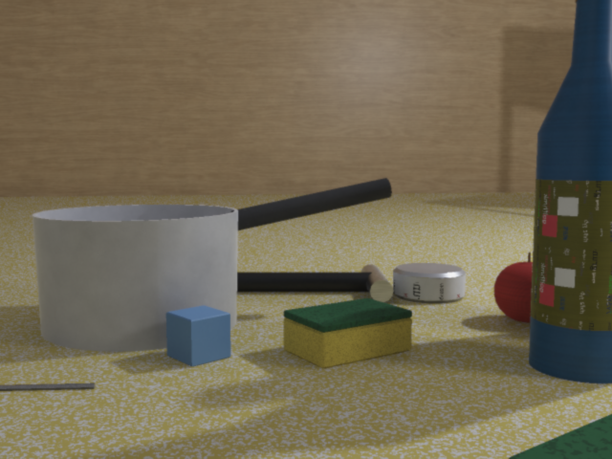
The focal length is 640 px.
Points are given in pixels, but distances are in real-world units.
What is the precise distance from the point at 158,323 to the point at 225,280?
8.1 cm

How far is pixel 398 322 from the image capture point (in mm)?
550

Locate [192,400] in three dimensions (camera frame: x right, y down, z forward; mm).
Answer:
(-79, 119, 444)

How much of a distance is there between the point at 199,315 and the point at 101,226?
0.373 feet

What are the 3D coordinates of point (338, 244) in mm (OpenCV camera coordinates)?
(64, 29, 1256)

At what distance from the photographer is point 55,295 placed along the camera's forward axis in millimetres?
565

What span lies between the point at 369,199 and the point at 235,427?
13.65 inches

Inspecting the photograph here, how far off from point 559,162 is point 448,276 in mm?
280

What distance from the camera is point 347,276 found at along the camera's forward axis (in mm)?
794

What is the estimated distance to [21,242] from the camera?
4.210ft

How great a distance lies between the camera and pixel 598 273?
477 millimetres

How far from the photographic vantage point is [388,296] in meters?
0.751

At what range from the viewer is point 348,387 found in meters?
0.472

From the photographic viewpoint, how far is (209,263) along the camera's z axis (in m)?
0.585

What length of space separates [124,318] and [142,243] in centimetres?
6.8

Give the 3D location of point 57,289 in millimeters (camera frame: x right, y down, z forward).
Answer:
(-221, 53, 562)

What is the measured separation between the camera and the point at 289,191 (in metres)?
2.989
